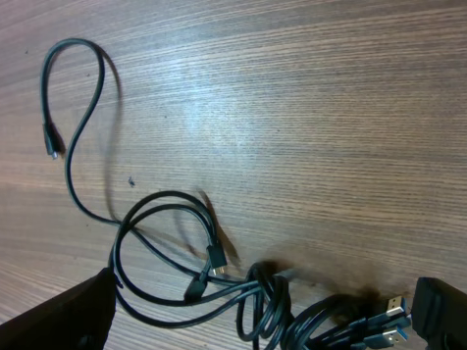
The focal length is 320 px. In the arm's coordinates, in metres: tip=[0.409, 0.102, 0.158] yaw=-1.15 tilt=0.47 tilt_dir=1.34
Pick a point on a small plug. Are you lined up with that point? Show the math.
Small plug: at (52, 141)
Where the gripper would land: (351, 191)
Gap right in the picture ≈ -0.355 m
Gap up in the picture ≈ 0.032 m
Picture right, in the arm's axes = (cos(yaw), sin(yaw)) = (cos(-1.15), sin(-1.15)) = (0.408, -0.913)
Picture up, in the arm's axes = (-sin(yaw), cos(yaw)) = (0.913, 0.408)
Move = gap right · picture right + gap up · picture up = -0.355 · (0.408, -0.913) + 0.032 · (0.913, 0.408) = (-0.116, 0.337) m
Goal = tip + move = (0.409, 0.102) + (-0.116, 0.337) = (0.293, 0.439) m
Length of the move = √((-0.116)² + 0.337²) = 0.356 m
Lined up (within 0.02 m)? 0.356 ≥ 0.02, so no
